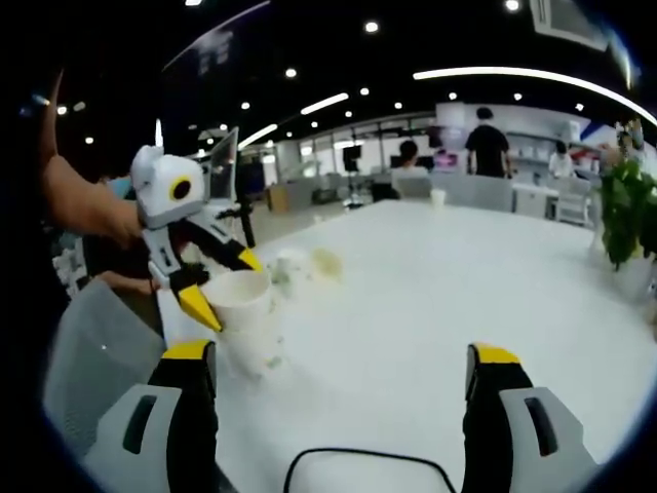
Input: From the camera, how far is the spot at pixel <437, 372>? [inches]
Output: Around 8.0 inches.
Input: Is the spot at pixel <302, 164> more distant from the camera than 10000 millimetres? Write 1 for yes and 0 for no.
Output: 0
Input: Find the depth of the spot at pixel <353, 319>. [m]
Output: Around 0.316 metres.
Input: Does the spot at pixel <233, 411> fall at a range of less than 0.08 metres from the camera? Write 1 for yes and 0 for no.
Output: 0
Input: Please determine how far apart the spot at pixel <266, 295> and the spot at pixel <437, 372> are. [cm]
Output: Around 20.4 centimetres.
